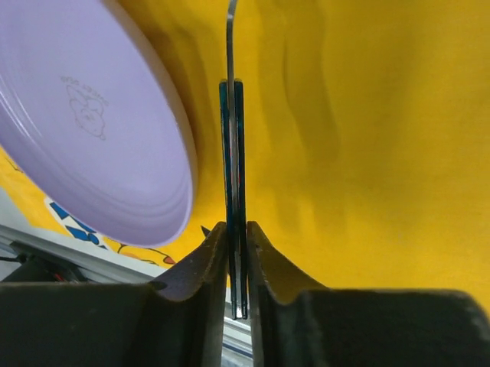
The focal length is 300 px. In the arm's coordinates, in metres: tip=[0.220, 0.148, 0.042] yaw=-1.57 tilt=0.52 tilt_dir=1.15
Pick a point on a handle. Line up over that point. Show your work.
Handle: pixel (232, 154)
Where the gripper would land: (262, 192)
Offset right in the image: about 0.000 m
Offset up in the image: about 0.045 m
Image right, in the arm's axes = (cos(yaw), sin(yaw)) = (cos(-1.57), sin(-1.57)) = (0.001, -1.000)
Image up, in the arm's axes = (-sin(yaw), cos(yaw)) = (1.000, 0.001)
Move = offset right * image right + offset up * image up = 0.000 * (0.001, -1.000) + 0.045 * (1.000, 0.001) = (0.045, 0.000) m
Goal = tip + move = (0.220, 0.148) + (0.045, 0.000) = (0.265, 0.148) m
Distance to move = sqrt(0.045^2 + 0.000^2) = 0.045 m
Lined up before moving (within 0.02 m)? 0.045 >= 0.02, so no
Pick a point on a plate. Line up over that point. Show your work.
Plate: pixel (91, 130)
Where the gripper would land: (262, 192)
Offset right in the image: about -0.130 m
Offset up in the image: about 0.008 m
Image right, in the arm's axes = (cos(yaw), sin(yaw)) = (cos(-1.57), sin(-1.57)) = (0.001, -1.000)
Image up, in the arm's axes = (-sin(yaw), cos(yaw)) = (1.000, 0.001)
Move = offset right * image right + offset up * image up = -0.130 * (0.001, -1.000) + 0.008 * (1.000, 0.001) = (0.008, 0.130) m
Goal = tip + move = (0.220, 0.148) + (0.008, 0.130) = (0.228, 0.278) m
Distance to move = sqrt(0.008^2 + 0.130^2) = 0.130 m
Lined up before moving (within 0.02 m)? 0.130 >= 0.02, so no
